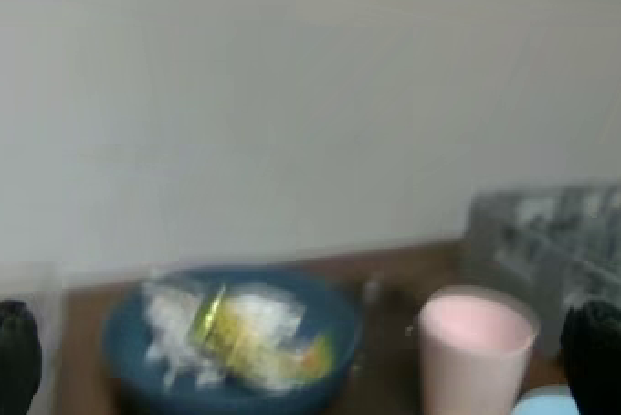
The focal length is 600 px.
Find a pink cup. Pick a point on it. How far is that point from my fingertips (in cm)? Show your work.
Where the fingertips would meet: pixel (294, 333), depth: about 9.5 cm
Pink cup: pixel (475, 324), depth: about 44.0 cm
Ahead = object depth - fingertip depth = 44.0 - 9.5 = 34.5 cm
Right of the fingertips: about 13.2 cm
Down from the fingertips: about 11.6 cm
Total distance = sqrt(ahead^2 + right^2 + down^2) = sqrt(34.5^2 + 13.2^2 + 11.6^2) = 38.7 cm
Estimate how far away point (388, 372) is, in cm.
49.1
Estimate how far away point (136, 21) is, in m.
0.586
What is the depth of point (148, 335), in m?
0.472
